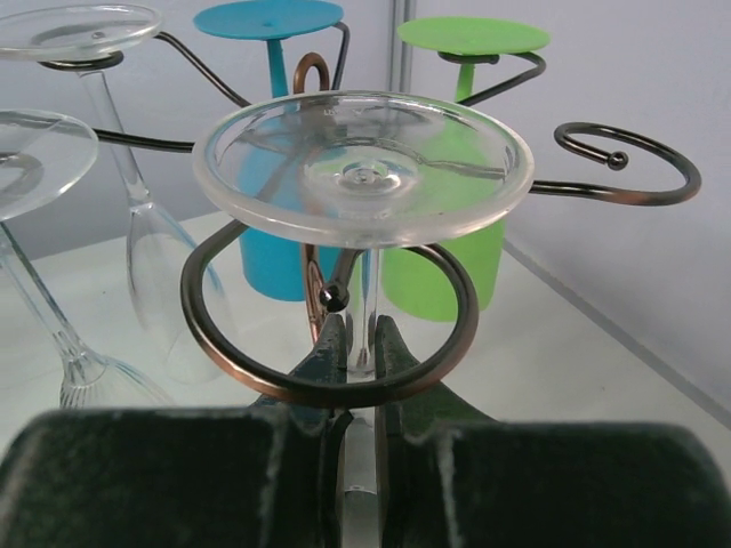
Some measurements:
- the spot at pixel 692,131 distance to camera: 40.8 cm.
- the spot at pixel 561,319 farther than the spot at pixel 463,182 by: 42.5 cm.
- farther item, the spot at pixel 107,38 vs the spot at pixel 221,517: The spot at pixel 107,38.
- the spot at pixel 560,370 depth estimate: 48.2 cm.
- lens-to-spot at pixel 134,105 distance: 61.8 cm.
